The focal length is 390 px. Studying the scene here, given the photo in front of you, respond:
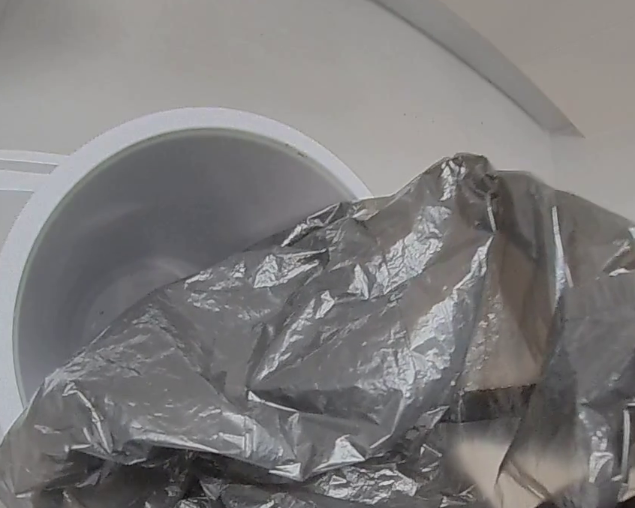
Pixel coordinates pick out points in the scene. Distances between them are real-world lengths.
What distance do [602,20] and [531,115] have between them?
1.390 ft

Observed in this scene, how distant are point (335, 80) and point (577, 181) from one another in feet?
2.667

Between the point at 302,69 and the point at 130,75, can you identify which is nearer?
the point at 130,75

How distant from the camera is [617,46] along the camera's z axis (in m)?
0.656

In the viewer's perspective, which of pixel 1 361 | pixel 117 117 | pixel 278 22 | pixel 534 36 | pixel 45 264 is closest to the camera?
pixel 1 361

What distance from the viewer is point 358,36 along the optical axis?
0.632 meters

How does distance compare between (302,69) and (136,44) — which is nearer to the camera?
(136,44)

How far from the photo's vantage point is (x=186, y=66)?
44.7cm

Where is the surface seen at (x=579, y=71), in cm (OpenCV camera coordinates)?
(57.8, -44.5, 76.7)

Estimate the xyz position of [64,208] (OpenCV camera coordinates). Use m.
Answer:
(-0.110, -0.024, 0.157)

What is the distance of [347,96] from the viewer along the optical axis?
59.0 centimetres

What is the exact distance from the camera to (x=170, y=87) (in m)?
0.432

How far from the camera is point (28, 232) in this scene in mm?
140

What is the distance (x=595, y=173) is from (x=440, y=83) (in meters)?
0.563

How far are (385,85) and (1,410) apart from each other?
67.6 cm

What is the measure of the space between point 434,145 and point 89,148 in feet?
2.105

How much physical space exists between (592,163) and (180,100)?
105.8 centimetres

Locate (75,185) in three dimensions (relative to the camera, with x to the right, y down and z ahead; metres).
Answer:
(-0.104, -0.033, 0.156)

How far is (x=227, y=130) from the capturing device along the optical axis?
205 mm

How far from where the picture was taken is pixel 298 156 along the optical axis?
23.3 centimetres

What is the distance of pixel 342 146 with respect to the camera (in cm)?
56.7

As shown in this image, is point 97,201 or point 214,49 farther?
point 214,49

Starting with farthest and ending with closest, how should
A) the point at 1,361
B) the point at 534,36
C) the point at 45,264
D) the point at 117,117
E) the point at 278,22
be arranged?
1. the point at 534,36
2. the point at 278,22
3. the point at 117,117
4. the point at 45,264
5. the point at 1,361
